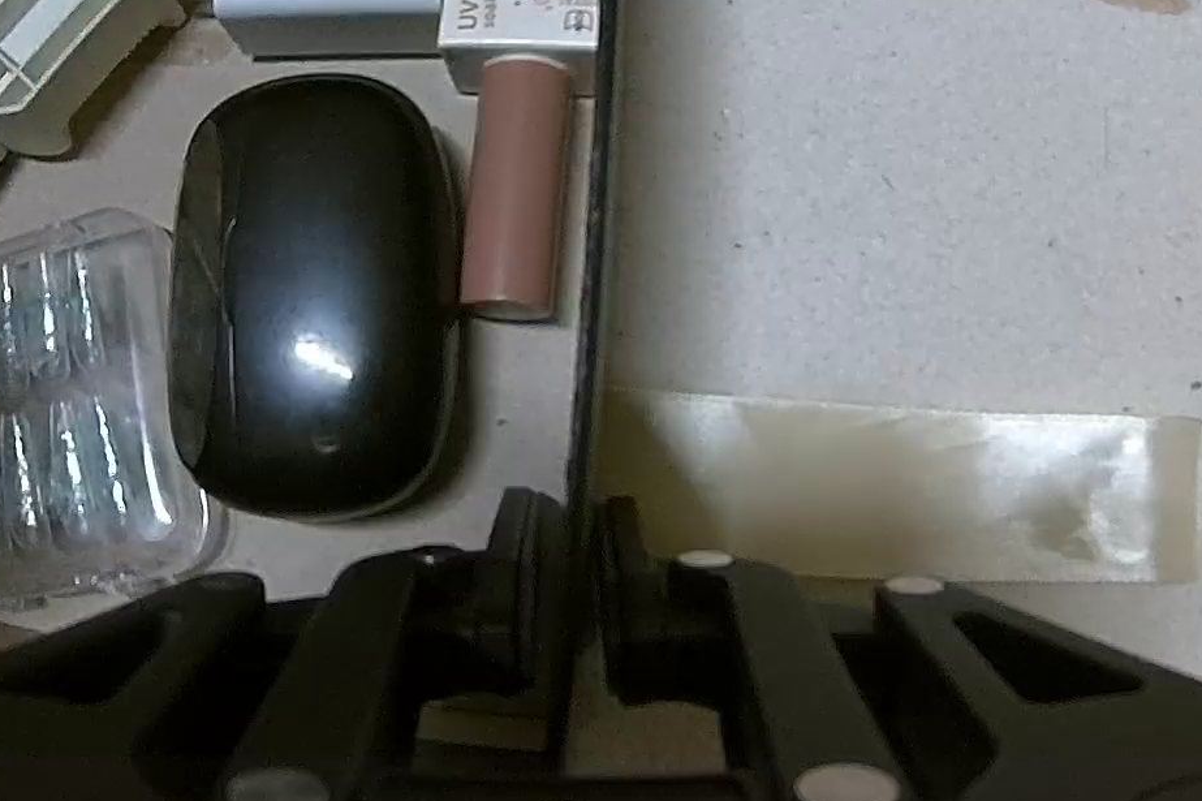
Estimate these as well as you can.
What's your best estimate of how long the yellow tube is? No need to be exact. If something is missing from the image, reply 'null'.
null
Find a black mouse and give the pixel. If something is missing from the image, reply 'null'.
(315,297)
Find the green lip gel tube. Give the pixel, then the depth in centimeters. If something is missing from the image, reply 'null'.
null
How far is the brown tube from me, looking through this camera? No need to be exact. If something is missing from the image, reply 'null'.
16 cm
